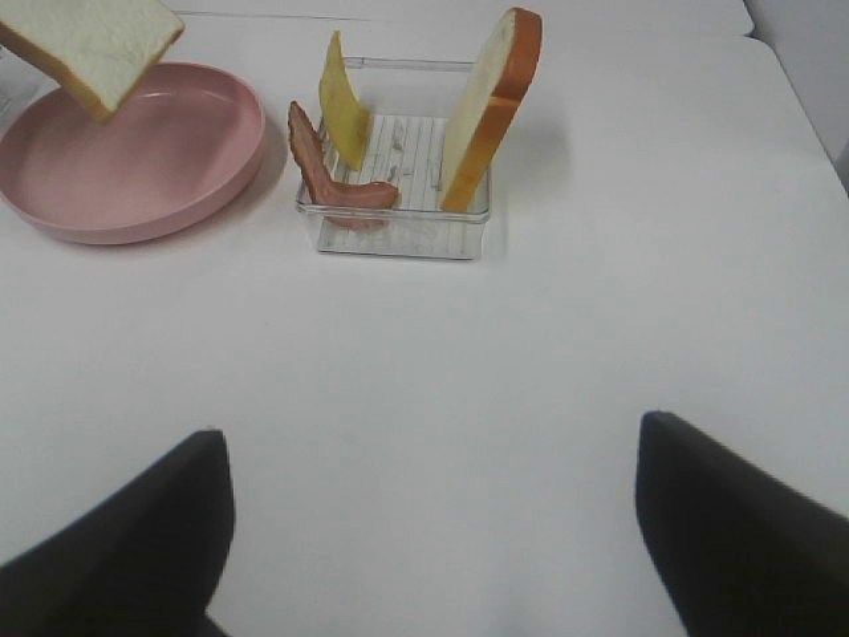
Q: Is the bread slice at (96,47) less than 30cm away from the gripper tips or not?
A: Nope
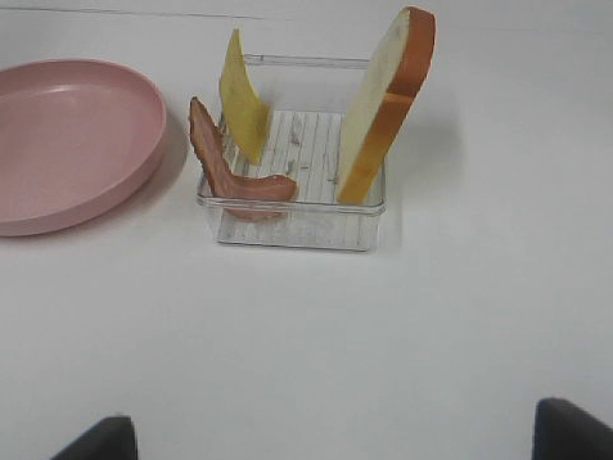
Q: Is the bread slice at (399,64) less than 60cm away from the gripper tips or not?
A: Yep
